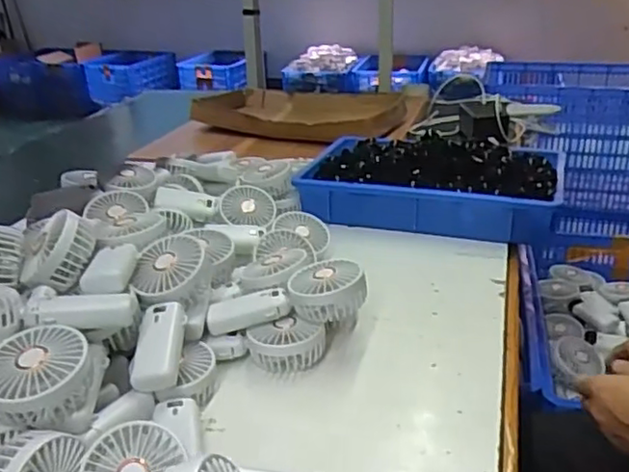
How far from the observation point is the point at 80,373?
1.767 feet

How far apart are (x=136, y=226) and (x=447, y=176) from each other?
0.525 metres

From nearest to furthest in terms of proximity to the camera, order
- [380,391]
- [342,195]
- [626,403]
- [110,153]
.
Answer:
1. [626,403]
2. [380,391]
3. [342,195]
4. [110,153]

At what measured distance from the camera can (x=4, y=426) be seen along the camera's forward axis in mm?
527

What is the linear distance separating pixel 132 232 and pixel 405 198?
45.3 centimetres

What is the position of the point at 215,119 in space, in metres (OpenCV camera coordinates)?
(-0.254, -0.298, 1.644)

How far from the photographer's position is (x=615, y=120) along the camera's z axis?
1.894 meters

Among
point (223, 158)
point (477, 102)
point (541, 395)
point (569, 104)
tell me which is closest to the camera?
point (541, 395)

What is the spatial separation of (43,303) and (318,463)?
0.294m

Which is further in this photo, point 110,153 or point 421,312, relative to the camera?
point 110,153

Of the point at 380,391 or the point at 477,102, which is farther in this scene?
the point at 477,102

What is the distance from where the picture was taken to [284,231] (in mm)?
885

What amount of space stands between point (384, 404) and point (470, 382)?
0.099 m

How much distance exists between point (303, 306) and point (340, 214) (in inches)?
13.61

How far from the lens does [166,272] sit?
692mm

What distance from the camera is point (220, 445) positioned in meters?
0.616

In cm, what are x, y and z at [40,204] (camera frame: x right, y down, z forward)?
(-38.1, -4.4, 89.3)

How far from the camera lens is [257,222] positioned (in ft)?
3.175

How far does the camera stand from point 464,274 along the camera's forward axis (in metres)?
0.906

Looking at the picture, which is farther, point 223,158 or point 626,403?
point 223,158

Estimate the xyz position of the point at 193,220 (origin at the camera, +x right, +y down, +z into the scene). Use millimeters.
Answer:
(-181, -24, 957)

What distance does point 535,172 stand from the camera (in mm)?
1021

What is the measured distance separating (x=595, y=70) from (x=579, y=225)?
0.689 m
